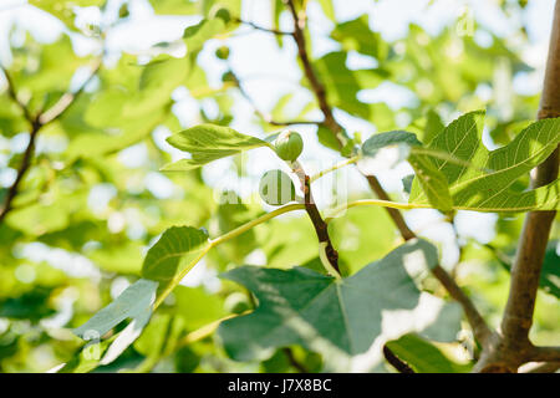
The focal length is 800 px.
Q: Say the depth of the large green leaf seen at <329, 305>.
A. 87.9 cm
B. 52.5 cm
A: B
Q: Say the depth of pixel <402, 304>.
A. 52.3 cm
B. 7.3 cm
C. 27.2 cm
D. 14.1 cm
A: A
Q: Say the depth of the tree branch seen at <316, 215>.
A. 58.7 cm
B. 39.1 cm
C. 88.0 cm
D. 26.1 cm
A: A
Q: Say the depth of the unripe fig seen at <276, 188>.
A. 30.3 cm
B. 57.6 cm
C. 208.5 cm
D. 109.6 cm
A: B
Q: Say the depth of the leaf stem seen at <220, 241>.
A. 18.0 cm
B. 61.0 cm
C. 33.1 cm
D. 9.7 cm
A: B
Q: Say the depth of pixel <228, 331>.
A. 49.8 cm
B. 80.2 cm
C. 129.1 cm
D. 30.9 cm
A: A
